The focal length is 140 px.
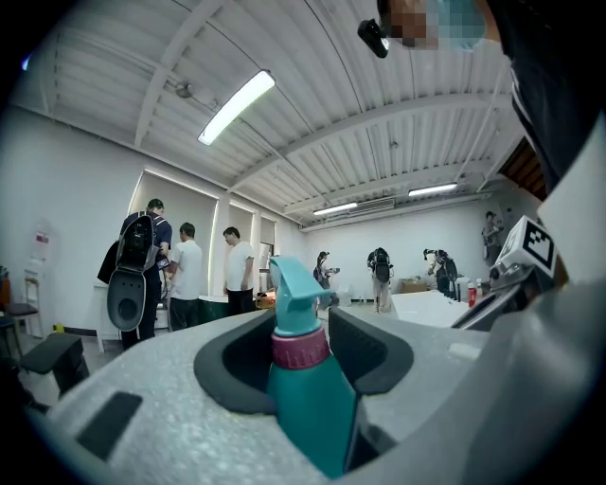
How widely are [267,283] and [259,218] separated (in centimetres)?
186.9

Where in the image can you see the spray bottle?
(308,399)

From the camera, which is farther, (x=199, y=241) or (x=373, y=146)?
(x=199, y=241)

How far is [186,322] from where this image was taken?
126.0 centimetres

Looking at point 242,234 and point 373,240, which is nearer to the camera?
point 242,234

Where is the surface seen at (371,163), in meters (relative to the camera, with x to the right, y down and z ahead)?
(1.324, -1.488, 2.444)

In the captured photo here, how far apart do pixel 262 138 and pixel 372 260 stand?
10.385 feet

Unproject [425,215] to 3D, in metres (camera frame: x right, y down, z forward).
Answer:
(3.673, -0.725, 3.514)

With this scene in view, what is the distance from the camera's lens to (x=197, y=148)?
1.821 metres

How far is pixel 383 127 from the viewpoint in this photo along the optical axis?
163.3cm

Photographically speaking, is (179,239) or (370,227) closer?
(179,239)

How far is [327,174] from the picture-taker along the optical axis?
111.33 inches

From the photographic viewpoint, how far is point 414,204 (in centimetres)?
364.4

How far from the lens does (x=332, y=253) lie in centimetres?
473.2

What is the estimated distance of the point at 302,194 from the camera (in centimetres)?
362.7

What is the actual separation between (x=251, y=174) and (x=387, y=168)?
107.10 inches

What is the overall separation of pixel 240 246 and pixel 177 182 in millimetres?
1847

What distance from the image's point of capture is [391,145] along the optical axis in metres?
1.947
